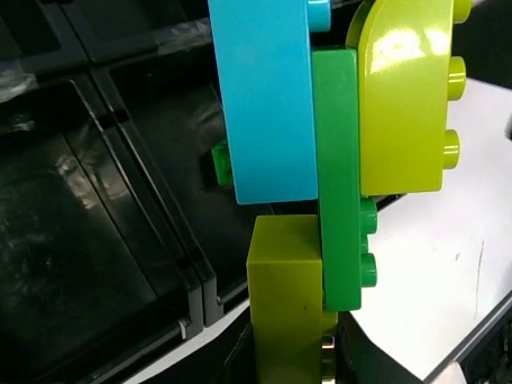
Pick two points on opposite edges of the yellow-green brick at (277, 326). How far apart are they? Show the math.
Physical span ~ 1.9 cm
Edges: (252, 328), (323, 324)
Apparent span = sqrt((323 - 252)**2 + (328 - 324)**2) = 71 px
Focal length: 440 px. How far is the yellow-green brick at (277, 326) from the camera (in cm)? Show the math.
Distance from the camera = focal length * physical span / apparent span = 440 * 1.9 / 71 = 11.8 cm
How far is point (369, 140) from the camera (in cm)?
9.5
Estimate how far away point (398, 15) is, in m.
0.086
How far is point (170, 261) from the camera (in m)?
0.257
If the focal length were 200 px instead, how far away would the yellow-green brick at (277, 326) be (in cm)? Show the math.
Distance from the camera = focal length * physical span / apparent span = 200 * 1.9 / 71 = 5.4 cm
